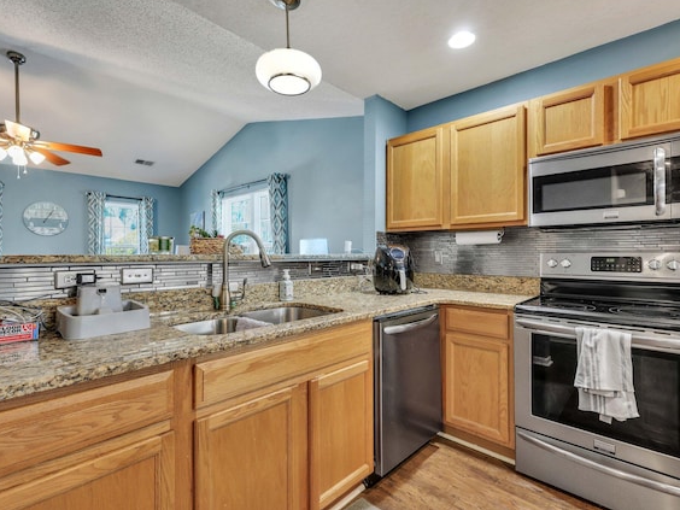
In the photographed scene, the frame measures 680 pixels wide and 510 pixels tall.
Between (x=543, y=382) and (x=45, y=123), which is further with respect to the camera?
(x=45, y=123)

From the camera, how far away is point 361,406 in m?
1.57

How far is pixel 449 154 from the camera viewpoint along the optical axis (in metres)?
2.38

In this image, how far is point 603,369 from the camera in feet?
4.87

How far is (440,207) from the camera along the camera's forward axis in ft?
7.97

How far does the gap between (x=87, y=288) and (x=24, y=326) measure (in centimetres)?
20

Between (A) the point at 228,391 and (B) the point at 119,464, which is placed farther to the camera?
(A) the point at 228,391

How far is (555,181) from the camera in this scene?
1.95 metres

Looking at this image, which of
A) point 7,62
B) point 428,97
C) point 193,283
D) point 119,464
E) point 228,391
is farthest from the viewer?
point 7,62

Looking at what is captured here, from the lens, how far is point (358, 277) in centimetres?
248

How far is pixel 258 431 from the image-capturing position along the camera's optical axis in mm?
1162

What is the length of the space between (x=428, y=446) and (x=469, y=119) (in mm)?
2105

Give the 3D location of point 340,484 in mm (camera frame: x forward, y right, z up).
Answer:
(1468, 1, -992)

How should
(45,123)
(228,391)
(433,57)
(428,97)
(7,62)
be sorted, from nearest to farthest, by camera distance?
(228,391) → (433,57) → (428,97) → (7,62) → (45,123)

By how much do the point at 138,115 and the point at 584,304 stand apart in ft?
17.6

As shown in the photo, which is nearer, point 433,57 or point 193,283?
point 193,283

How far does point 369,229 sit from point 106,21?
258cm

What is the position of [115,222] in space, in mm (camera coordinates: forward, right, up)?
(6022, -4072, 589)

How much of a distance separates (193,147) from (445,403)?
17.9 ft

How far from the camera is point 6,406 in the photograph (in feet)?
2.31

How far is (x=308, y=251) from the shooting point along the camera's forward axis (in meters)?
3.60

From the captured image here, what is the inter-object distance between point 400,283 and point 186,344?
5.01 feet

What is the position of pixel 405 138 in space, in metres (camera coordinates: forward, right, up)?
(2.59, 0.50, 0.89)
